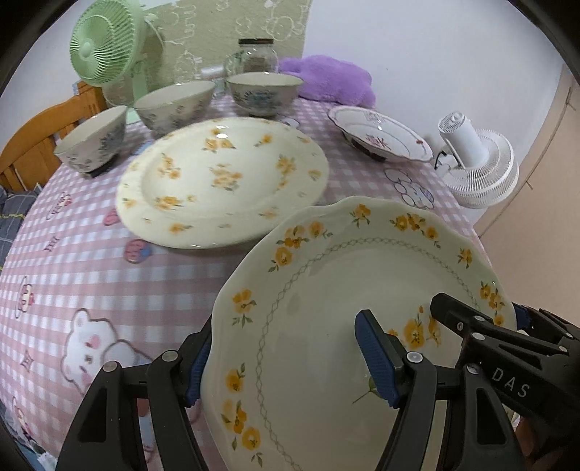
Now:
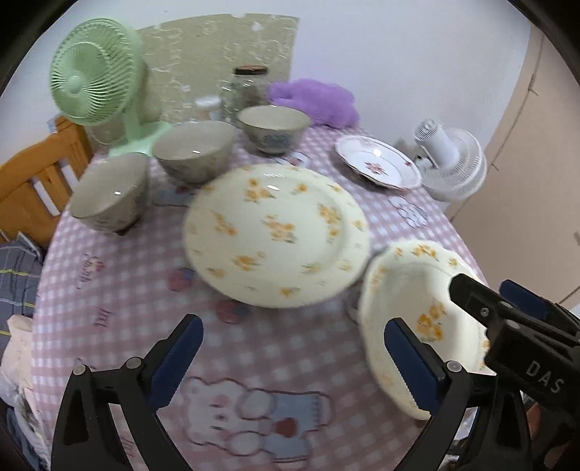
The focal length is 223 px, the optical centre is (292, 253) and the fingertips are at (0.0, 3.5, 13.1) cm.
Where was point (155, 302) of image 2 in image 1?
[89, 233]
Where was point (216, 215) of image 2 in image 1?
[166, 158]
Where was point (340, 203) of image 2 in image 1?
[302, 153]
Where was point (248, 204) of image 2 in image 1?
[205, 152]
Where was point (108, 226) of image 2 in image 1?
[77, 164]
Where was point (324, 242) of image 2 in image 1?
[268, 192]
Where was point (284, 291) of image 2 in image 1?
[174, 228]
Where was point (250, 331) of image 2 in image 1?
[145, 274]
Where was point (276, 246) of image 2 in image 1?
[213, 192]
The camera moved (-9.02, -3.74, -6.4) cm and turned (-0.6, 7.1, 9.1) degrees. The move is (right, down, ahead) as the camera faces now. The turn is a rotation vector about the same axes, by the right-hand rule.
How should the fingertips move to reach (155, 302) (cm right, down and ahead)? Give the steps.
In image 1: (89, 233)
Lens distortion: too large to triangulate
Depth ≈ 19.6 cm
Right of the camera ≈ -14.2 cm
Down from the camera ≈ 5.1 cm
From the fingertips = (right, down, depth) - fingertips = (-14.2, 5.1, 19.6) - (0.0, 3.5, 13.1) = (-14.2, 1.6, 6.5) cm
Between the fingers? no
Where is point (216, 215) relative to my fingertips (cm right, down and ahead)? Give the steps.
In image 1: (166, 158)
Lens distortion: too large to triangulate
Depth ≈ 24.3 cm
Right of the camera ≈ -8.7 cm
Down from the camera ≈ -4.4 cm
From the fingertips = (right, down, depth) - fingertips = (-8.7, -4.4, 24.3) - (0.0, 3.5, 13.1) = (-8.7, -7.9, 11.2) cm
Between the fingers? no
